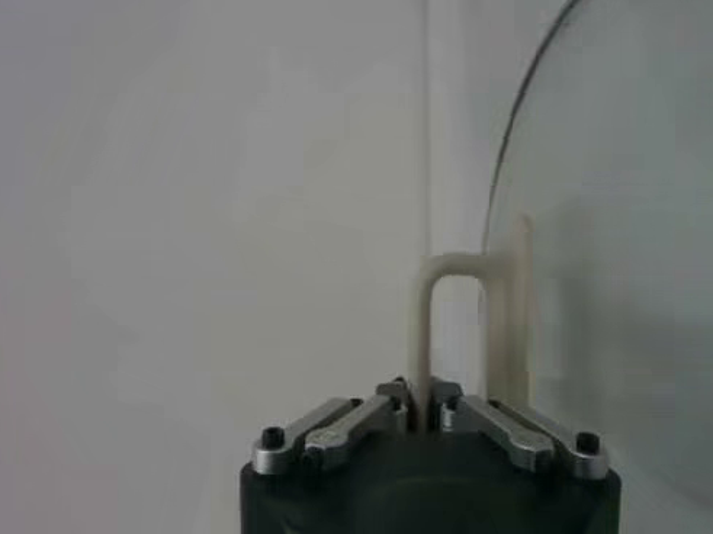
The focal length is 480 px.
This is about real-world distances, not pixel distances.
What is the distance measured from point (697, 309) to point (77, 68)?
598mm

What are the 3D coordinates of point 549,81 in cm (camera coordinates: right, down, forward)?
(9.6, -9.2, 23.0)

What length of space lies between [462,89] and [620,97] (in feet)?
0.739

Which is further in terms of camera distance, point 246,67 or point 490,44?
point 246,67

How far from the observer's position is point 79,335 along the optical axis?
53.1 centimetres

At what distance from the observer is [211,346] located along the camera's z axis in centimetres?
53.1

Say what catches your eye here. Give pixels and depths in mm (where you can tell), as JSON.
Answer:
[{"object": "cover", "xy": [689, 260], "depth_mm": 142}, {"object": "thin handle", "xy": [421, 322]}]

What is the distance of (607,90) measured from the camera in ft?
0.595

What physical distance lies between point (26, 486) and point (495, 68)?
0.612 metres

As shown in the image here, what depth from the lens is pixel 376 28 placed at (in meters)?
0.530

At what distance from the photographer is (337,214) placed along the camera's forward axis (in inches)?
20.89

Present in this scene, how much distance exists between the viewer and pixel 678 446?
0.148 m

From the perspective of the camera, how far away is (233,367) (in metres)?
0.531

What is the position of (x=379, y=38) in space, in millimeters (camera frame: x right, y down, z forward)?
(27, -254, 530)

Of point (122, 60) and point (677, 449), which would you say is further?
point (122, 60)

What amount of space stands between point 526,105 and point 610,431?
17.3 cm

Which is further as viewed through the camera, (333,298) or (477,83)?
(333,298)

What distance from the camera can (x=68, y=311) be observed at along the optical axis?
0.530 m
